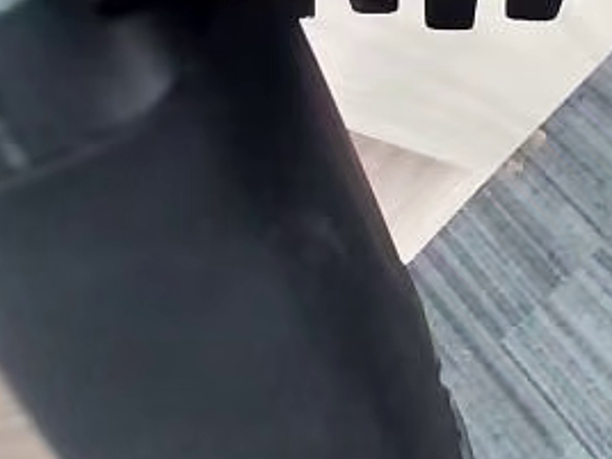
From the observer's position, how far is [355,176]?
6.4 centimetres

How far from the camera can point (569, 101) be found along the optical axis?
60.4 cm

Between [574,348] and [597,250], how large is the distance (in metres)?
0.088

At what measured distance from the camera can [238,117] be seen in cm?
5.3

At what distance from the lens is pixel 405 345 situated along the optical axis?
69 millimetres

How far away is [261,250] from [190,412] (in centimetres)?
1.6

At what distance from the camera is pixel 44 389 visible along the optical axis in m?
0.063

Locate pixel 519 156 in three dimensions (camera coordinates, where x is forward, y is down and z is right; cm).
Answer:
(63.4, -6.9, 20.1)

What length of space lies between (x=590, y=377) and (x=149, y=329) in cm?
60.5

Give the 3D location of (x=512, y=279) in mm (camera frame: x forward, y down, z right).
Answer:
(637, 46, 191)

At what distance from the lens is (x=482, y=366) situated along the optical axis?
0.654 metres

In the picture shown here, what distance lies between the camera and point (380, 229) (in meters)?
0.068

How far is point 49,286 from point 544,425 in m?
0.629

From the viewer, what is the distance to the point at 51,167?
0.165ft

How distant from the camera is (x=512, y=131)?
623mm

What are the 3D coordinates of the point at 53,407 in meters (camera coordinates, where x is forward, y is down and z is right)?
(0.065, 0.014, -0.020)

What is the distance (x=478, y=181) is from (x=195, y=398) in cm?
61.9

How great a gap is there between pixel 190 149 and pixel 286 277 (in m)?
0.013
